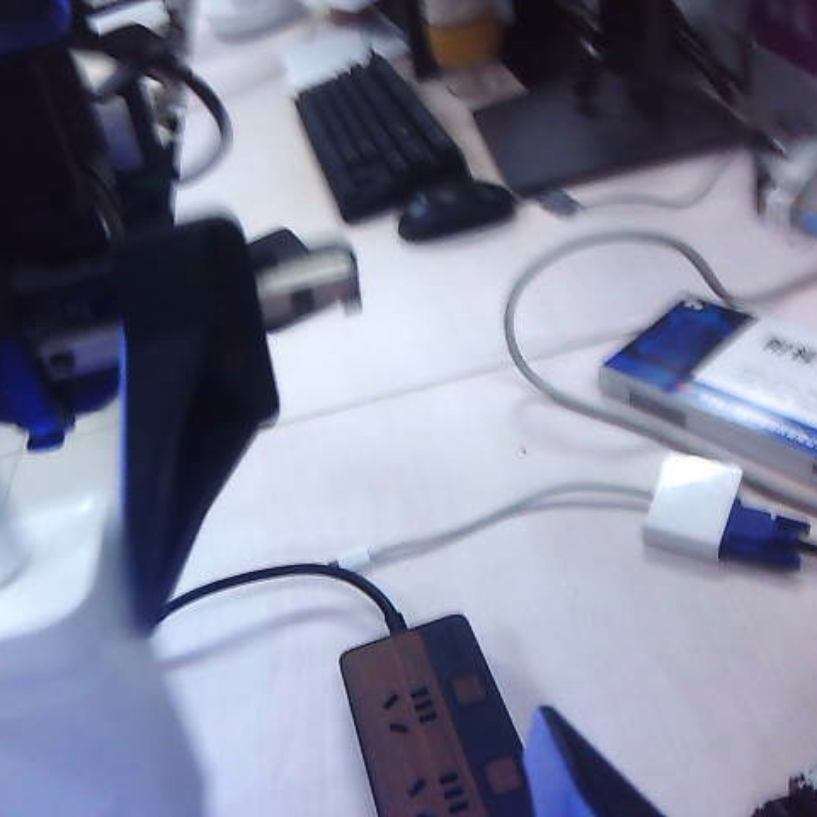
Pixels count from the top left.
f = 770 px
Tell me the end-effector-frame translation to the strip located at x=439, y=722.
right: 0.069 meters, down: 0.233 meters, forward: 0.171 meters
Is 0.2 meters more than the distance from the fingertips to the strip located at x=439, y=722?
no
